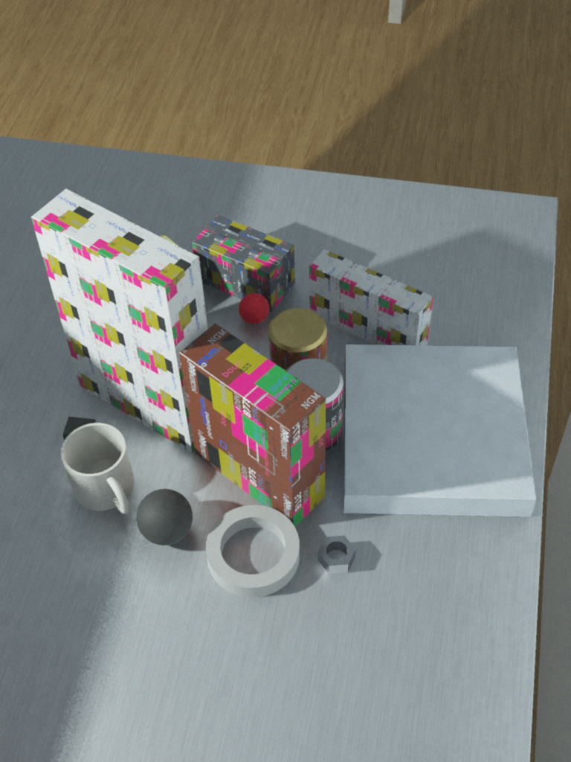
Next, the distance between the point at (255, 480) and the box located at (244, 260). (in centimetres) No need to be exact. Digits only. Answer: 34
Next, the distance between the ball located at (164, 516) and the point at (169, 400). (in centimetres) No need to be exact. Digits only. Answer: 15
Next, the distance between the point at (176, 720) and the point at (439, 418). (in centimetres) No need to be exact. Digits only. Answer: 48
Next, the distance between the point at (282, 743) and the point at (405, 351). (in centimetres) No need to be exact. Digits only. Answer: 53
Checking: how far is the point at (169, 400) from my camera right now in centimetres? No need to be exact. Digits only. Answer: 126
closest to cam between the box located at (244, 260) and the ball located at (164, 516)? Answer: ball
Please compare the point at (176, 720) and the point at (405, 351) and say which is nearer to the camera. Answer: point at (176, 720)
